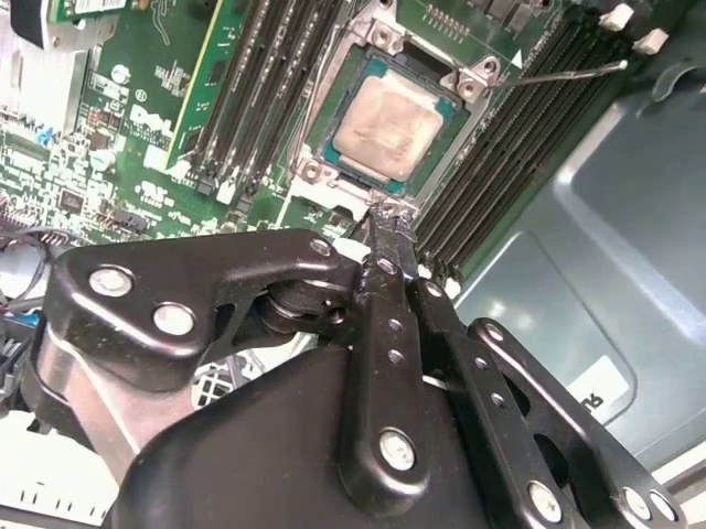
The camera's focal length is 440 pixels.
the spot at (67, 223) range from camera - 24.1 centimeters
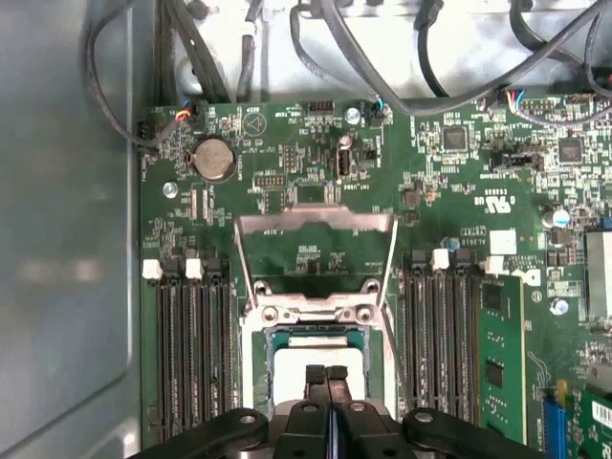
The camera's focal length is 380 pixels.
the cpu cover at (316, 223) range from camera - 19.2 centimeters
